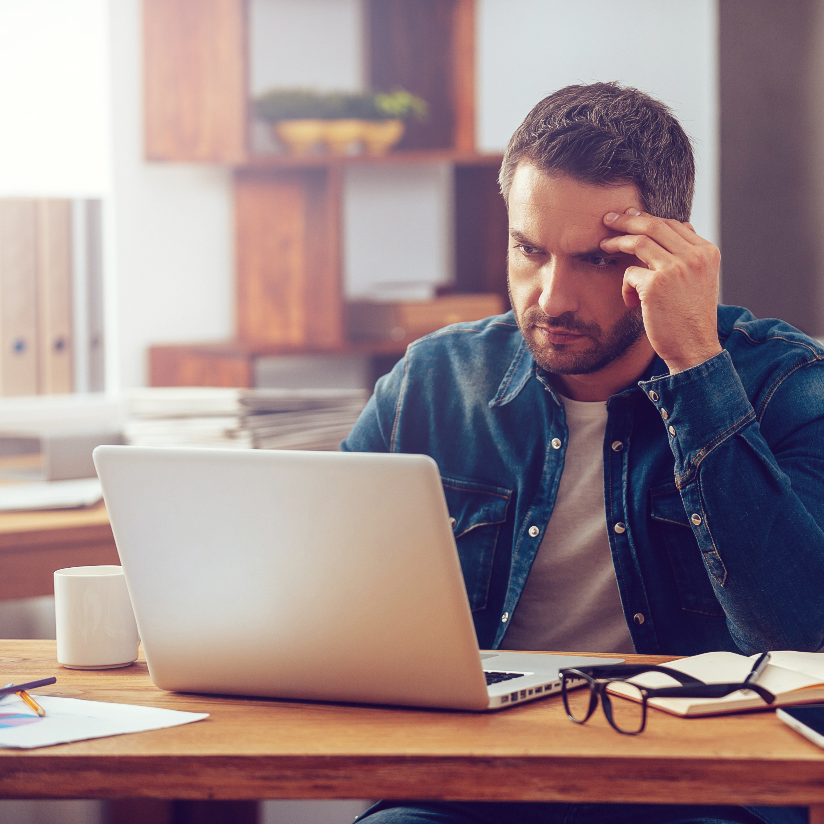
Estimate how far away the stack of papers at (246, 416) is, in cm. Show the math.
Opposite edges: (129, 419), (357, 419)
Actual size ≈ 28.8 cm
Size in the image = 357 − 129 = 228 px
Focal length ≈ 2850 px
Distance = focal length × actual size / size in the image = 2850 × 28.8 / 228 = 360.0 cm
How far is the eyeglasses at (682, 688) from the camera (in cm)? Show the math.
Opposite edges: (565, 712), (774, 694)
Actual size ≈ 18.4 cm
Size in the image = √((774 − 565)² + (712 − 694)²) = 210 px
Distance = focal length × actual size / size in the image = 2850 × 18.4 / 210 = 249.7 cm
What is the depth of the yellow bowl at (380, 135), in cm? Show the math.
Opposite edges: (361, 133), (403, 133)
Actual size ≈ 6.4 cm
Size in the image = 403 − 361 = 42 px
Distance = focal length × actual size / size in the image = 2850 × 6.4 / 42 = 434.3 cm
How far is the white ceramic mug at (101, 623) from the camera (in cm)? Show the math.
Opposite edges: (97, 565), (97, 669)
Actual size ≈ 9.7 cm
Size in the image = 669 − 565 = 104 px
Distance = focal length × actual size / size in the image = 2850 × 9.7 / 104 = 265.8 cm
